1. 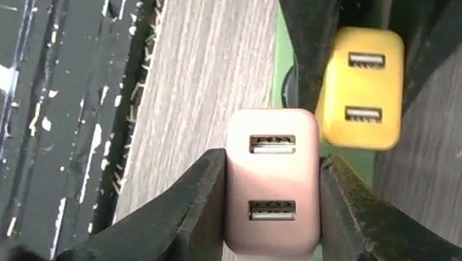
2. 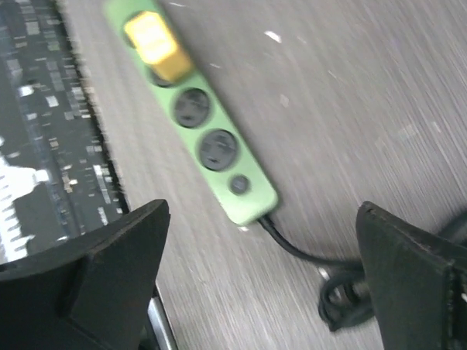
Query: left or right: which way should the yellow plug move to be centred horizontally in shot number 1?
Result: left
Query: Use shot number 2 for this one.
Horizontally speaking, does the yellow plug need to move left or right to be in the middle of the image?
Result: right
